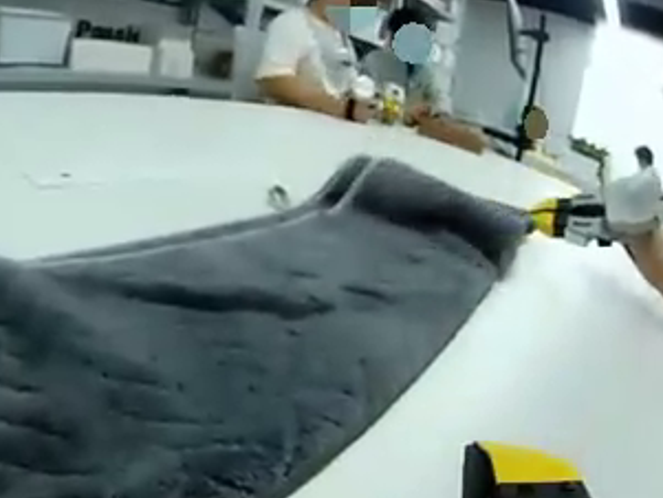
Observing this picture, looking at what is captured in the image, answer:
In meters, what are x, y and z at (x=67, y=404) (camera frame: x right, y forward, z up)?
(-0.083, 0.127, -0.052)

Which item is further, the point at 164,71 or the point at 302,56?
the point at 164,71

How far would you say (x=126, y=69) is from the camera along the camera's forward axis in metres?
2.19

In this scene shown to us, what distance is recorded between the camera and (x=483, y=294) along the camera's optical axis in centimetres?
34.7

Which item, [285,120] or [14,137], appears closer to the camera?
[14,137]

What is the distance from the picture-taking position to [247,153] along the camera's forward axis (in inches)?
23.87

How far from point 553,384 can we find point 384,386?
0.440 feet

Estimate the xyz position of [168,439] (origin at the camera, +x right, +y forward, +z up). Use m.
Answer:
(-0.048, 0.130, -0.060)

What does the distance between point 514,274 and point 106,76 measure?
2198 millimetres

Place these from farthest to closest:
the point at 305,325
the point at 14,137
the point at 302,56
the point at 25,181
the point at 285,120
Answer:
the point at 302,56 > the point at 285,120 > the point at 14,137 > the point at 25,181 > the point at 305,325

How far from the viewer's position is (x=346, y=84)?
159.3cm

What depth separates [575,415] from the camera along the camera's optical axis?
23.3cm

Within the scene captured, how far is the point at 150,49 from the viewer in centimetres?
230.1

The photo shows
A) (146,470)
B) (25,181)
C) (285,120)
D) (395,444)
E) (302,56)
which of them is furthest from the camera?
(302,56)

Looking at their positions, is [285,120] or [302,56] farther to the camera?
[302,56]

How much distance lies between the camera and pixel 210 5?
2753 millimetres

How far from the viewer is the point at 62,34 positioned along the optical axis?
5.950ft

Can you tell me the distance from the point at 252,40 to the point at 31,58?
1.08 metres

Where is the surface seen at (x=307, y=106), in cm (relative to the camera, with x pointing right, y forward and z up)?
(-6.6, 148.4, 46.2)

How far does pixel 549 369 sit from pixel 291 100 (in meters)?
1.35

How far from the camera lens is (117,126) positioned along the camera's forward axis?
595 mm

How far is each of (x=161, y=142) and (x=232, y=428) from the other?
493 mm

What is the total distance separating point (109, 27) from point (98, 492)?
2.89 m
